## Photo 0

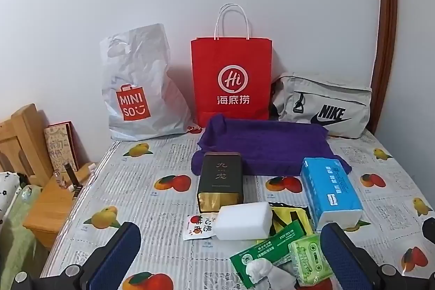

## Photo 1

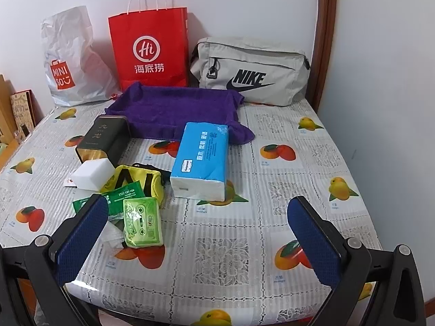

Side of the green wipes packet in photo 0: right.
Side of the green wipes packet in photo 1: left.
